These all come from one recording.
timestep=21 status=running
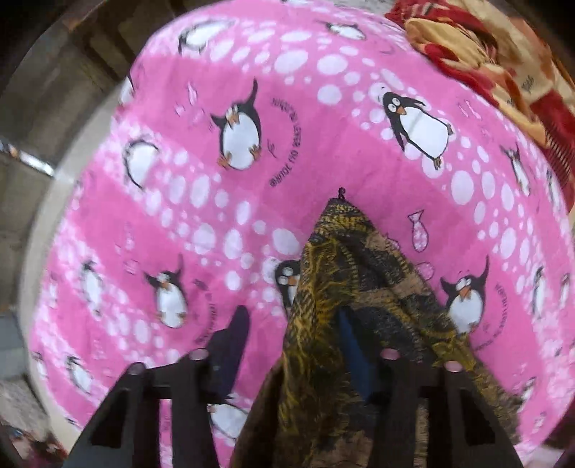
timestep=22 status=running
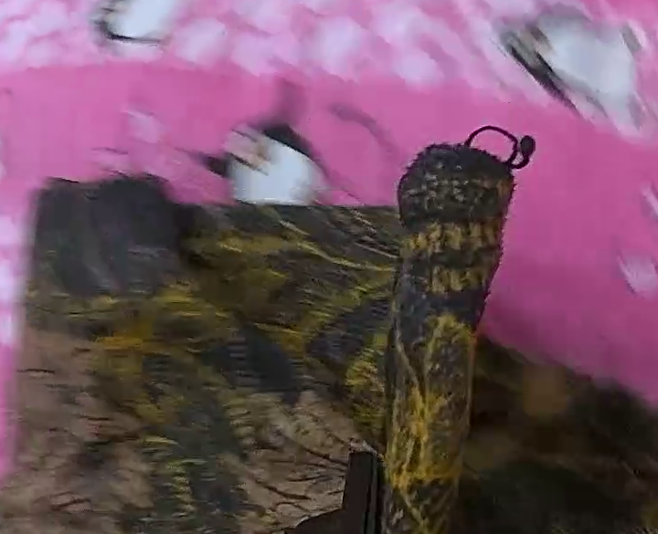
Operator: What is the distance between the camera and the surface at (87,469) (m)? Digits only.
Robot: 0.167
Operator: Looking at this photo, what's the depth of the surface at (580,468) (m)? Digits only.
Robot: 0.125
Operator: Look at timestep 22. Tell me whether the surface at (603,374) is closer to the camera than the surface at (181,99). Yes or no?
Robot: Yes.
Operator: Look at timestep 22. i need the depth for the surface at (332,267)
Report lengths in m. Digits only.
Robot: 0.156
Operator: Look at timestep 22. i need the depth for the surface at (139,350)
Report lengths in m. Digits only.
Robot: 0.173
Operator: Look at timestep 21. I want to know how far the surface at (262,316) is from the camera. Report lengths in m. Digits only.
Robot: 0.145
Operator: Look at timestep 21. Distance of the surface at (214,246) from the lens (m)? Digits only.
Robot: 0.152
